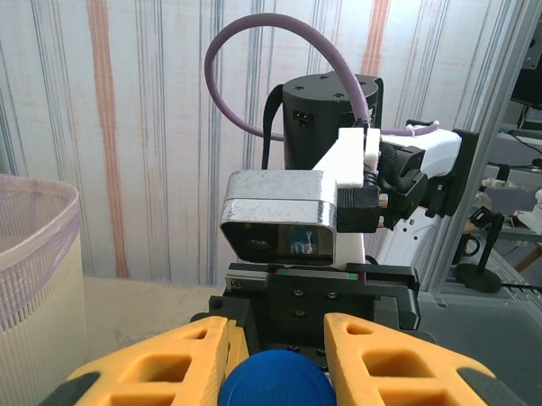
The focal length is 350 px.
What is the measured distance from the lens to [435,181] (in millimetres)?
474

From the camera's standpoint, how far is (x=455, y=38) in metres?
0.657

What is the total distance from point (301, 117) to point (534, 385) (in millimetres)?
737

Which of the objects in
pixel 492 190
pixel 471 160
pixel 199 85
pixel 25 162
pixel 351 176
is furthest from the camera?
pixel 492 190

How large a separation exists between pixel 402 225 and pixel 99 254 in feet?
2.364

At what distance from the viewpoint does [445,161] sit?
43.3 centimetres

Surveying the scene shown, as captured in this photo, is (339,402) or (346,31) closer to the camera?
(339,402)

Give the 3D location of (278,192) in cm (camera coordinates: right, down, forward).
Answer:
(0.3, -0.4, 12.4)

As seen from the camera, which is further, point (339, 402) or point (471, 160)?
point (471, 160)

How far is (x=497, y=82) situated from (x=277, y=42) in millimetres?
431

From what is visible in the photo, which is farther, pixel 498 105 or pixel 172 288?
pixel 172 288

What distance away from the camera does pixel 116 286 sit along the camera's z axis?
2.573 ft

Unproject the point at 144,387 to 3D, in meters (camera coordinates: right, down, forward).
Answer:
(-0.021, 0.031, 0.059)

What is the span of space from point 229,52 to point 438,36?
0.401 m

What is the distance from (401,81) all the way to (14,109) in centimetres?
79.9

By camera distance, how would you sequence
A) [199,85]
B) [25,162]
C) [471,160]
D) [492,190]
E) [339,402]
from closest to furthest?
[339,402]
[471,160]
[199,85]
[25,162]
[492,190]

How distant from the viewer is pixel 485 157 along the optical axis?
730 millimetres

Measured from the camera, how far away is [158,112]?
0.726 m

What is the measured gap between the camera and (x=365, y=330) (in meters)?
0.079

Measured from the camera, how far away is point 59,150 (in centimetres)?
76.3

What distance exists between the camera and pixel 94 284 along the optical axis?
2.573ft

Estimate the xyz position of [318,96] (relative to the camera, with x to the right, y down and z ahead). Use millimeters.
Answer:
(26, -59, 194)

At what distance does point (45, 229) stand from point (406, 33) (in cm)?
67.6
